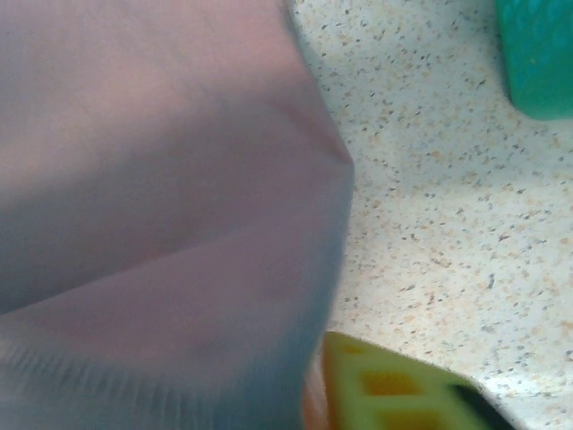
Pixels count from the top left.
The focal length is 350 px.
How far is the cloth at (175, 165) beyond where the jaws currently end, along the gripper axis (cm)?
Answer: 12.0
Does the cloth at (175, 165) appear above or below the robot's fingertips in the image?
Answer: above
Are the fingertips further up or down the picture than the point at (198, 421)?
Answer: up
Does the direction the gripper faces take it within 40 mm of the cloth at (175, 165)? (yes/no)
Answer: no
